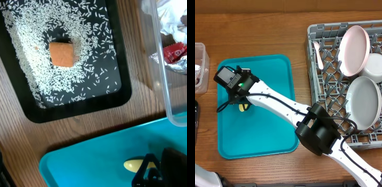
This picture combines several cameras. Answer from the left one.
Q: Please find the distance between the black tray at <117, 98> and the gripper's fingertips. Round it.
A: 22 cm
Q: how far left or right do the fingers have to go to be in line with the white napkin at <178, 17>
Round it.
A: right 13 cm
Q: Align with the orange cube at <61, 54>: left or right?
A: left
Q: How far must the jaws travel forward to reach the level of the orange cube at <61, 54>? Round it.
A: 20 cm
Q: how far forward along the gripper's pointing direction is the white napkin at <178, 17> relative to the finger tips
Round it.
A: 18 cm
